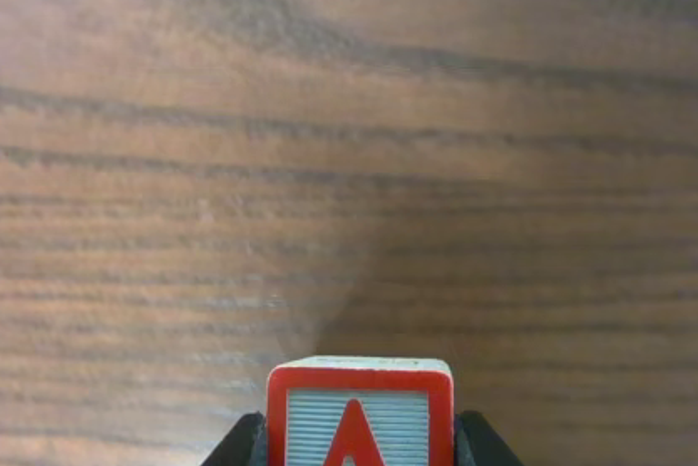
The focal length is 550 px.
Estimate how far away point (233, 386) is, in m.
0.119
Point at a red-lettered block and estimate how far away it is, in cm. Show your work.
Pixel: (359, 409)
Edges: (268, 459), (452, 459)
Span in pixels = 452 - 268 = 184 px
Physical span ~ 2.7 cm
Depth = focal length * physical span / span in pixels = 550 * 2.7 / 184 = 8.1 cm
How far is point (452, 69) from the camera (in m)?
0.122
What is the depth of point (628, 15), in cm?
11.8
